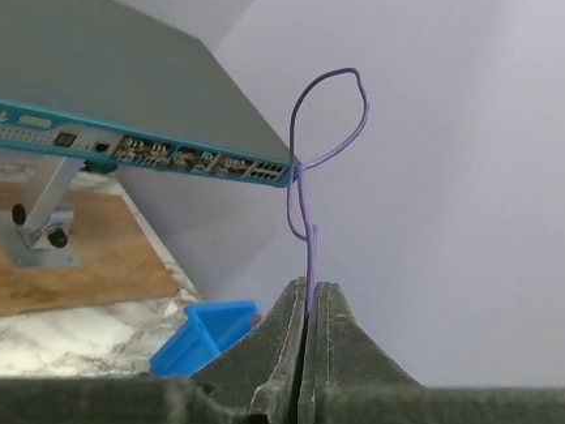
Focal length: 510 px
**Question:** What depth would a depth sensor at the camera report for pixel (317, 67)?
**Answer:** Roughly 0.862 m from the viewpoint.

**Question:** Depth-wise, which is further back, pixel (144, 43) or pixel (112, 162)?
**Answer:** Farther: pixel (144, 43)

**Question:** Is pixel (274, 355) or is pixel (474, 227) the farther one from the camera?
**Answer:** Pixel (474, 227) is further.

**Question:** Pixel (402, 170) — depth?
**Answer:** Maybe 0.792 m.

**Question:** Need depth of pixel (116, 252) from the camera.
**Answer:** Maybe 0.841 m.

